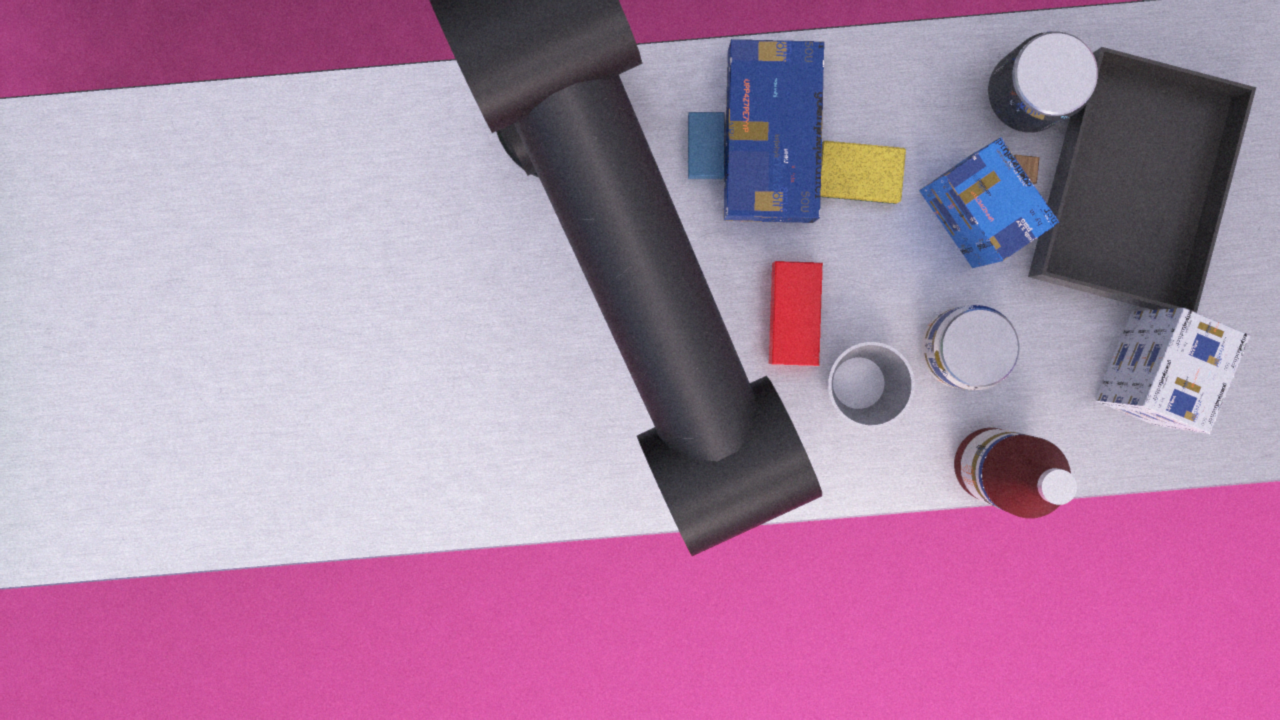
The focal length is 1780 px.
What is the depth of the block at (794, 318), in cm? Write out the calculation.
True size ≈ 10.2 cm
Opposite edges: (793, 364), (797, 262)
Size in the image = √((797 − 793)² + (364 − 262)²) = 102 px
Distance = focal length × true size ÷ size in the image = 1780 × 10.2 ÷ 102 = 178.0 cm
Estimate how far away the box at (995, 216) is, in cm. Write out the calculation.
True size ≈ 9.9 cm
Opposite edges: (959, 162), (1018, 249)
Size in the image = √((1018 − 959)² + (249 − 162)²) = 105 px
Distance = focal length × true size ÷ size in the image = 1780 × 9.9 ÷ 105 = 167.8 cm
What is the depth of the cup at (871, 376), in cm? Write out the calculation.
True size ≈ 8.4 cm
Opposite edges: (871, 342), (871, 427)
Size in the image = 427 − 342 = 85 px
Distance = focal length × true size ÷ size in the image = 1780 × 8.4 ÷ 85 = 175.9 cm
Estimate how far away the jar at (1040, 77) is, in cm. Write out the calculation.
True size ≈ 8.3 cm
Opposite edges: (1021, 43), (1064, 119)
Size in the image = √((1064 − 1021)² + (119 − 43)²) = 87 px
Distance = focal length × true size ÷ size in the image = 1780 × 8.3 ÷ 87 = 169.8 cm
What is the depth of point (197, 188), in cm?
183.2
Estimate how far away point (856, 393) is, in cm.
182.8
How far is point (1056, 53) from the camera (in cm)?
170.8
